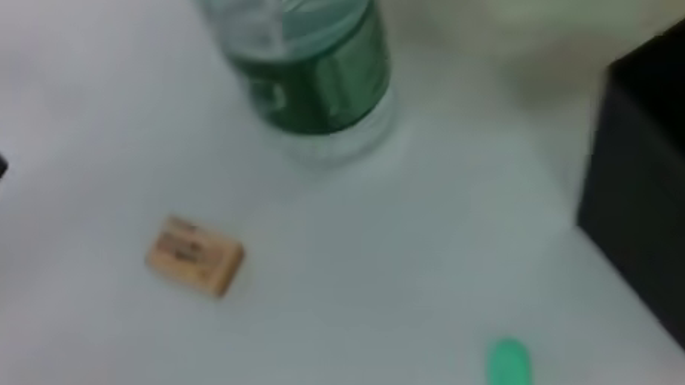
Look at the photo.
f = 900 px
Input: Would a 0.4 in slot accommodate the eraser near (190, 256) widthwise? (Y/N)
Output: N
Input: the depth at the eraser near (190, 256)? Roughly is fine.
Output: 14 in
